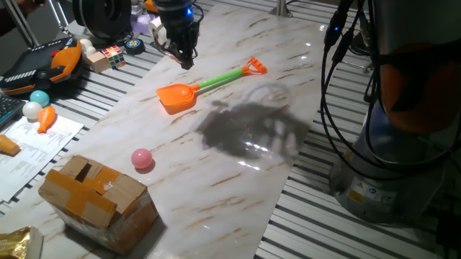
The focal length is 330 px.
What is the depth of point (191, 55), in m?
0.825
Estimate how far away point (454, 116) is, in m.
0.471
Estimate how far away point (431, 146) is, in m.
0.511
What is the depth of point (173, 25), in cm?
72.0
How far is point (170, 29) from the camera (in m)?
0.730
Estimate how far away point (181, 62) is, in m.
0.818
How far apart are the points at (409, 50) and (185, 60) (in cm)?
50.8
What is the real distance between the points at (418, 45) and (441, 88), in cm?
6.7
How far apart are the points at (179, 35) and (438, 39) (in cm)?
51.2
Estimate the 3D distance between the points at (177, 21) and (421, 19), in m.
0.467
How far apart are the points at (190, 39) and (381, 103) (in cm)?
46.0
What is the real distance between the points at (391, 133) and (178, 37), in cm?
48.9
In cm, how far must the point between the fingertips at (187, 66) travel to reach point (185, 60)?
3.4
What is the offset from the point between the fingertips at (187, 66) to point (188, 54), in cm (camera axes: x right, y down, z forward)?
0.5, -2.6, -2.5
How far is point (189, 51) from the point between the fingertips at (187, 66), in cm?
4.5
